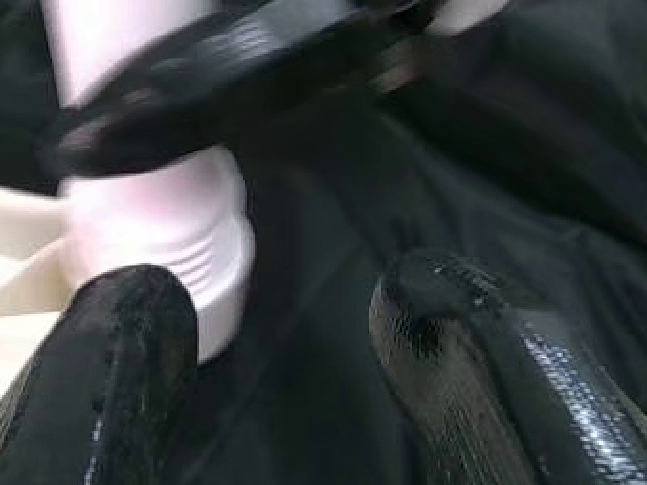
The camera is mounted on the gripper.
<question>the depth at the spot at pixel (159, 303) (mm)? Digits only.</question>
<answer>86</answer>
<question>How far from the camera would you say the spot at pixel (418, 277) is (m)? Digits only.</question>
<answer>0.092</answer>
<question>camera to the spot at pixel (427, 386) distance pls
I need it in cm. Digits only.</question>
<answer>8.6</answer>
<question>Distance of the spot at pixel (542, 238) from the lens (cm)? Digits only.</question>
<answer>30.2</answer>
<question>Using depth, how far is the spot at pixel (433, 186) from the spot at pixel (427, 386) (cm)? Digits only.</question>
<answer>22.2</answer>
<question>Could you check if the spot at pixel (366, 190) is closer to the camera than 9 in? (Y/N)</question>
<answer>N</answer>
